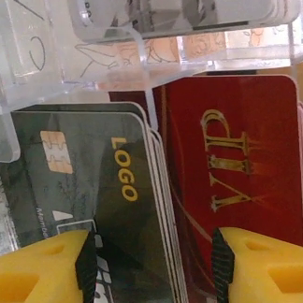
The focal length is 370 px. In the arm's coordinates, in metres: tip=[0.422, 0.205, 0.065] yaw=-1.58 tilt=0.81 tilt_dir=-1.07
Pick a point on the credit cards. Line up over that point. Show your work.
Credit cards: pixel (130, 164)
Going straight down, the gripper lands at: (155, 245)
Offset right in the image ~ -0.013 m
Offset up in the image ~ 0.025 m
Image right, in the arm's axes = (cos(yaw), sin(yaw)) = (cos(-1.58), sin(-1.58)) = (-0.009, -1.000)
Image up, in the arm's axes = (-sin(yaw), cos(yaw)) = (1.000, -0.009)
Move = offset right * image right + offset up * image up = -0.013 * (-0.009, -1.000) + 0.025 * (1.000, -0.009) = (0.025, 0.013) m
New position = tip + move = (0.422, 0.205) + (0.025, 0.013) = (0.447, 0.218) m
Distance to move = sqrt(0.025**2 + 0.013**2) = 0.028 m
Lined up already (within 0.02 m)? 0.028 >= 0.02, so no
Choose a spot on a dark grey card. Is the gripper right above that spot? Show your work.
Dark grey card: pixel (87, 182)
Going straight down, the gripper lands at: (155, 245)
Offset right in the image ~ -0.016 m
Offset up in the image ~ 0.019 m
Image right, in the arm's axes = (cos(yaw), sin(yaw)) = (cos(-1.58), sin(-1.58)) = (-0.009, -1.000)
Image up, in the arm's axes = (-sin(yaw), cos(yaw)) = (1.000, -0.009)
Move = offset right * image right + offset up * image up = -0.016 * (-0.009, -1.000) + 0.019 * (1.000, -0.009) = (0.019, 0.016) m
New position = tip + move = (0.422, 0.205) + (0.019, 0.016) = (0.441, 0.221) m
Distance to move = sqrt(0.019**2 + 0.016**2) = 0.025 m
Lined up (within 0.02 m)? 0.025 >= 0.02, so no
